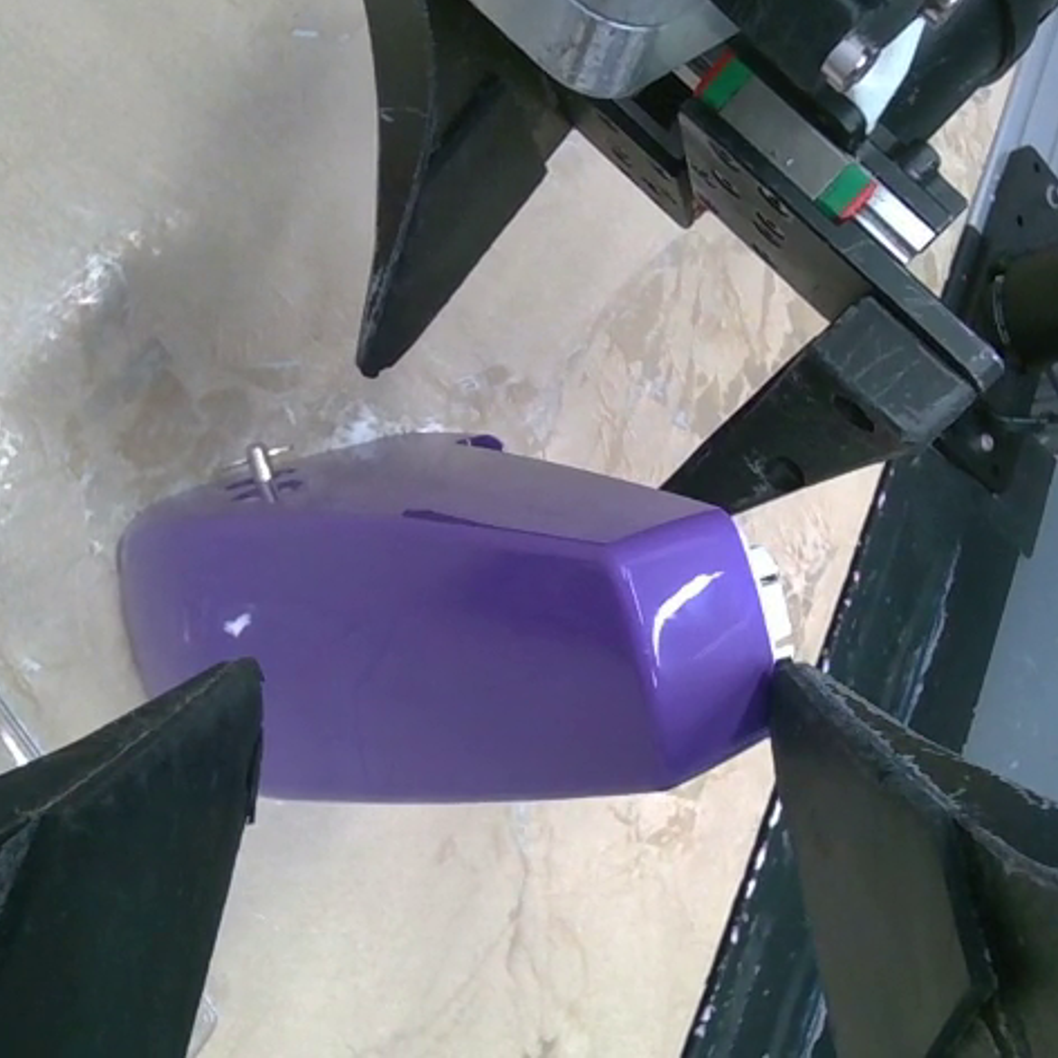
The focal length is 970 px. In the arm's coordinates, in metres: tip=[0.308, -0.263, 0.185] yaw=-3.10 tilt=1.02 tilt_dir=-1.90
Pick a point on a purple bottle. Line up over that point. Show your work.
Purple bottle: pixel (503, 615)
Spot straight below the gripper: (473, 679)
Offset right in the picture ≈ 0.001 m
Offset up in the picture ≈ 0.011 m
Picture right, in the arm's axes = (cos(yaw), sin(yaw)) = (cos(-3.10), sin(-3.10)) = (-0.999, -0.042)
Picture up, in the arm's axes = (-sin(yaw), cos(yaw)) = (0.042, -0.999)
Move = offset right · picture right + offset up · picture up = 0.001 · (-0.999, -0.042) + 0.011 · (0.042, -0.999) = (-0.001, -0.011) m
New position = tip + move = (0.308, -0.263) + (-0.001, -0.011) = (0.307, -0.274) m
Distance to move = √((-0.001)² + (-0.011)²) = 0.011 m
Lined up before the move (within 0.02 m)? 0.011 < 0.02, so yes
